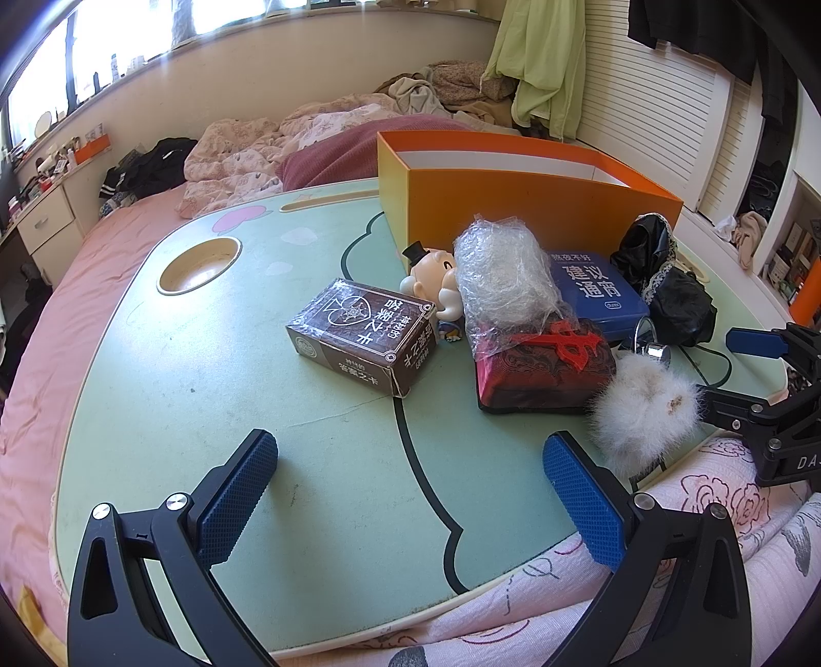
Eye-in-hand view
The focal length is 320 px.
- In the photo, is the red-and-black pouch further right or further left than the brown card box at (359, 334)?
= right
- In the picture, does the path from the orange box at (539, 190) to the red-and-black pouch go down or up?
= down
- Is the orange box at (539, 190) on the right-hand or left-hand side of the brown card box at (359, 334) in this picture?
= right
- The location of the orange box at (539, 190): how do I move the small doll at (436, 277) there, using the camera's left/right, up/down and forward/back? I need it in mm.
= 63 to the right, 59 up, 11 forward
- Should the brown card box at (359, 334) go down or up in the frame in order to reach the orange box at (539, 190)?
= up
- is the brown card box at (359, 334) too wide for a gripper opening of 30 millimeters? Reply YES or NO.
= YES
